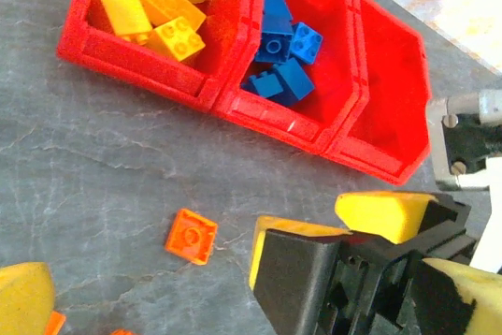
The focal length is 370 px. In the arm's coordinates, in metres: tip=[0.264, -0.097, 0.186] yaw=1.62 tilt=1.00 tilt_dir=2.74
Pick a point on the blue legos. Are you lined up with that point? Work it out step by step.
Blue legos: at (279, 49)
Going straight down, the gripper lands at: (77, 293)
Gap right in the image ≈ 0.141 m
Gap up in the image ≈ 0.214 m
Image right, in the arm's axes = (cos(yaw), sin(yaw)) = (cos(1.62), sin(1.62)) = (-0.049, 0.999)
Image up, in the arm's axes = (-sin(yaw), cos(yaw)) = (-0.999, -0.049)
Move = gap right · image right + gap up · image up = 0.141 · (-0.049, 0.999) + 0.214 · (-0.999, -0.049) = (-0.221, 0.130) m
New position = tip + move = (0.264, -0.097) + (-0.221, 0.130) = (0.043, 0.033) m
Distance to move = √((-0.221)² + 0.130²) = 0.256 m
Lined up (within 0.02 m)? 0.256 ≥ 0.02, so no
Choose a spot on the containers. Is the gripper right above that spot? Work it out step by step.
Containers: at (286, 118)
Going straight down, the gripper lands at: (77, 293)
Gap right in the image ≈ 0.144 m
Gap up in the image ≈ 0.143 m
Image right, in the arm's axes = (cos(yaw), sin(yaw)) = (cos(1.62), sin(1.62)) = (-0.049, 0.999)
Image up, in the arm's axes = (-sin(yaw), cos(yaw)) = (-0.999, -0.049)
Move = gap right · image right + gap up · image up = 0.144 · (-0.049, 0.999) + 0.143 · (-0.999, -0.049) = (-0.150, 0.137) m
New position = tip + move = (0.264, -0.097) + (-0.150, 0.137) = (0.114, 0.040) m
Distance to move = √((-0.150)² + 0.137²) = 0.203 m
Lined up (within 0.02 m)? 0.203 ≥ 0.02, so no
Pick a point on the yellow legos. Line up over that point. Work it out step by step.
Yellow legos: at (156, 7)
Going straight down, the gripper lands at: (77, 293)
Gap right in the image ≈ 0.024 m
Gap up in the image ≈ 0.222 m
Image right, in the arm's axes = (cos(yaw), sin(yaw)) = (cos(1.62), sin(1.62)) = (-0.049, 0.999)
Image up, in the arm's axes = (-sin(yaw), cos(yaw)) = (-0.999, -0.049)
Move = gap right · image right + gap up · image up = 0.024 · (-0.049, 0.999) + 0.222 · (-0.999, -0.049) = (-0.223, 0.013) m
New position = tip + move = (0.264, -0.097) + (-0.223, 0.013) = (0.041, -0.084) m
Distance to move = √((-0.223)² + 0.013²) = 0.223 m
Already lined up (within 0.02 m)? 0.223 ≥ 0.02, so no
